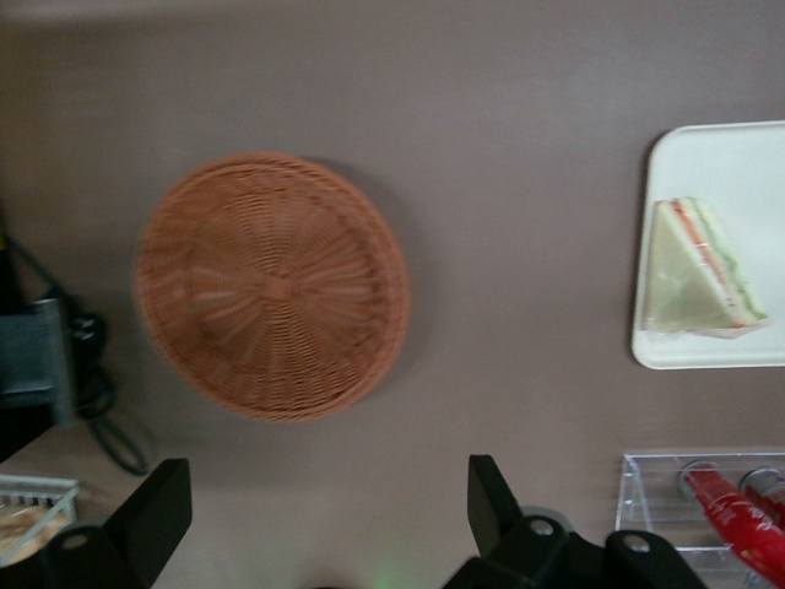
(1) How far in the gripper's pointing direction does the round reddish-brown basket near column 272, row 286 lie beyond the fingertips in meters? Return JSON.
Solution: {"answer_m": 0.384}
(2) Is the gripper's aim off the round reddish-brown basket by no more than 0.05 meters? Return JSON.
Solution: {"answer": false}
